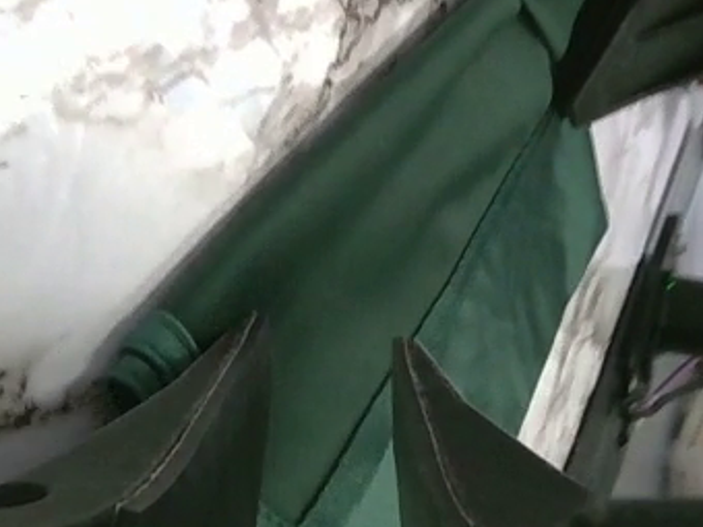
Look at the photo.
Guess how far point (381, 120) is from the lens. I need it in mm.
around 187 millimetres
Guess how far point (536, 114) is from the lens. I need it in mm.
around 281 millimetres
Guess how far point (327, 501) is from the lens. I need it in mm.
around 170 millimetres
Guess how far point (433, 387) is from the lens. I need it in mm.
around 113 millimetres
